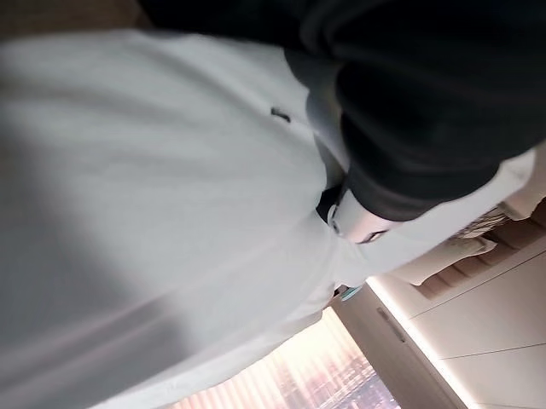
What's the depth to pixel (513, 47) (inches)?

roughly 2.8 in

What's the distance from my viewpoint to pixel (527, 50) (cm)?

roughly 7.1 cm

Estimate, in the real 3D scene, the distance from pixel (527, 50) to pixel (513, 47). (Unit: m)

roughly 0.004 m

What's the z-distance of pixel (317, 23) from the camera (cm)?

roughly 8.0 cm

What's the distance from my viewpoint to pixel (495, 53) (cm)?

roughly 8.5 cm

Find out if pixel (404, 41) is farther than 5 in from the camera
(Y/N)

N

